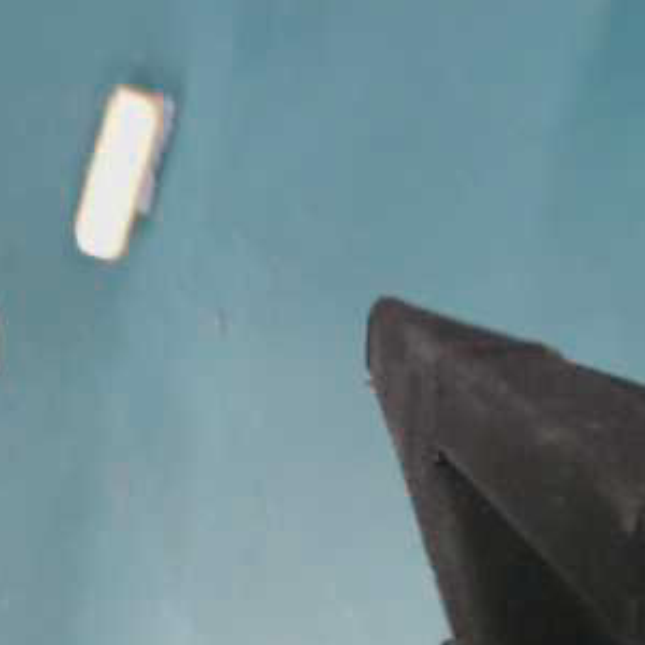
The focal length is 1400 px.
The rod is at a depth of 208 mm.
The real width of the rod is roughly 12 mm.
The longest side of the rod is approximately 27 mm.
